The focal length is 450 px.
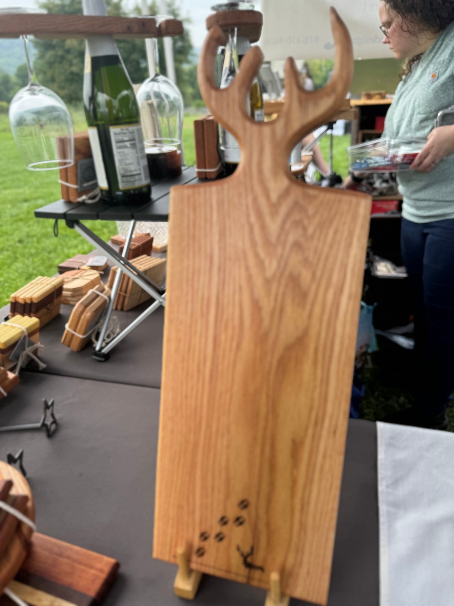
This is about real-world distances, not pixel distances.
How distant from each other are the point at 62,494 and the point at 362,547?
46 cm

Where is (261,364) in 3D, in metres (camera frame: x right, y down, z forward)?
(0.04, 0.07, 0.50)

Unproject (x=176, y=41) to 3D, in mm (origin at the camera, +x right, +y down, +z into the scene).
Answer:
(-798, -4139, 7148)

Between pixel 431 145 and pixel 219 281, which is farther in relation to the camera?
pixel 431 145

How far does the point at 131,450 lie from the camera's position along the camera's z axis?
80 centimetres

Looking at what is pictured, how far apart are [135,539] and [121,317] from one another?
31.5 inches

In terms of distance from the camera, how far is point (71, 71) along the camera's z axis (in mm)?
5941

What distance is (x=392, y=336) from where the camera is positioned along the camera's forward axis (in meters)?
1.93

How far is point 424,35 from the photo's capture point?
1068 mm

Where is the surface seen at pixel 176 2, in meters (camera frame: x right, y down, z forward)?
(-0.64, -3.78, 5.68)

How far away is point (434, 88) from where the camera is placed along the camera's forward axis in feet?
3.44

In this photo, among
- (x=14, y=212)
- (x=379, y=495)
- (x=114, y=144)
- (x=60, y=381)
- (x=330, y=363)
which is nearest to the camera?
(x=330, y=363)

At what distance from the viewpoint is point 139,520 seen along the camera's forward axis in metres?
0.66

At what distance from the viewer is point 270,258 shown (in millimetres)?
497

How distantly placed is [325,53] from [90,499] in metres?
2.04

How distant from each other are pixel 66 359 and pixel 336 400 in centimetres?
83

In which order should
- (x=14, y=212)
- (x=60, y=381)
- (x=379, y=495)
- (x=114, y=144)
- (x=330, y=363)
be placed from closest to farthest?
(x=330, y=363) → (x=379, y=495) → (x=114, y=144) → (x=60, y=381) → (x=14, y=212)

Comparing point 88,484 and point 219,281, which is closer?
point 219,281

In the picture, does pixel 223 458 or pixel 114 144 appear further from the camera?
pixel 114 144

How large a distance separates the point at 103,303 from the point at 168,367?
2.54ft

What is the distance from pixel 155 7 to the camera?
5750 mm

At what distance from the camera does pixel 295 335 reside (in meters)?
0.49

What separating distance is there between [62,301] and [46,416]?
57cm
